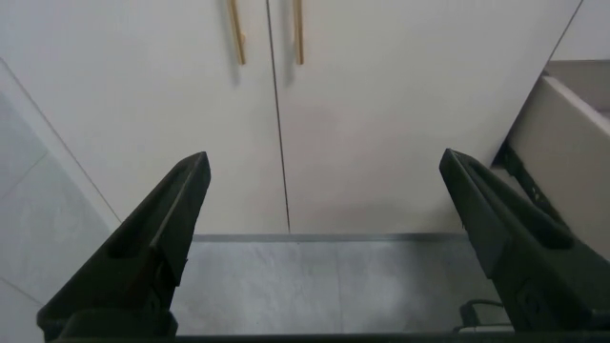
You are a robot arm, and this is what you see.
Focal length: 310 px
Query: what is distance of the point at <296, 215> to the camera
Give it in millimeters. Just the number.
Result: 647
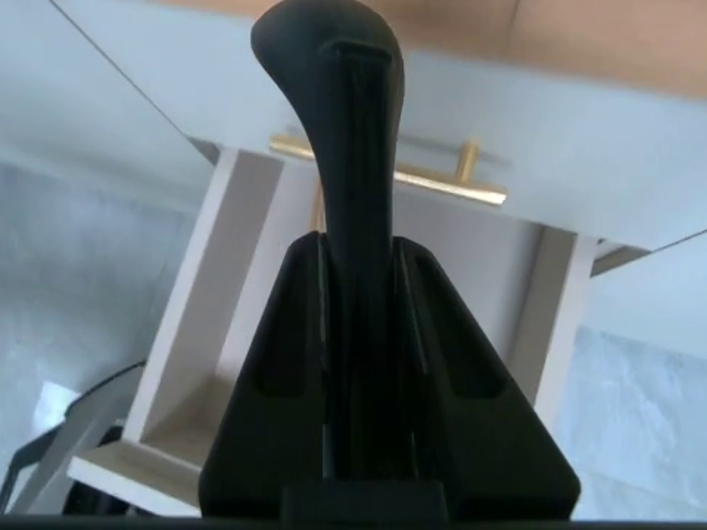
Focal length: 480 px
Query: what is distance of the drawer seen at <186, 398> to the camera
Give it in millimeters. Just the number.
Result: 500
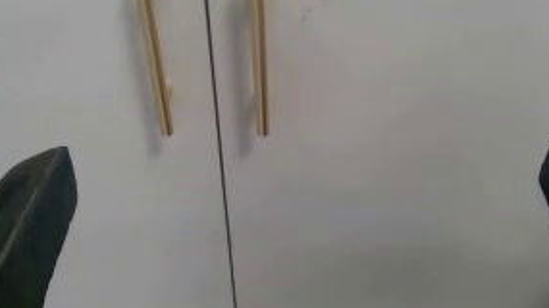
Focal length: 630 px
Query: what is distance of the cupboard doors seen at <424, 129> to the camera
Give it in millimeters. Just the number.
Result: 515
